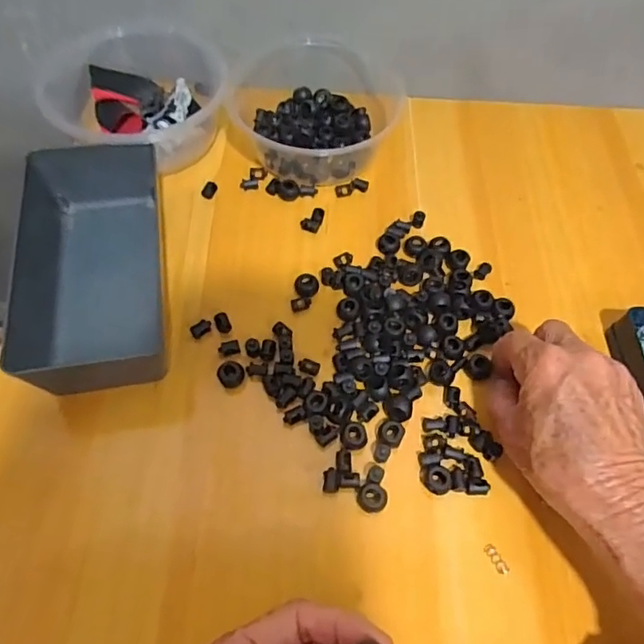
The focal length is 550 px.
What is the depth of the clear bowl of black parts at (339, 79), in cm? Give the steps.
Endpoints: (226, 106), (404, 106)
Real size ≈ 15.8 cm
Size in pixels = 404 − 226 = 178 px
Depth = focal length × real size ÷ size in pixels = 550 × 15.8 ÷ 178 = 48.8 cm
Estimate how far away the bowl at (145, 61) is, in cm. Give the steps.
Endpoints: (33, 92), (225, 92)
Real size ≈ 16.1 cm
Size in pixels = 225 − 33 = 192 px
Depth = focal length × real size ÷ size in pixels = 550 × 16.1 ÷ 192 = 46.1 cm
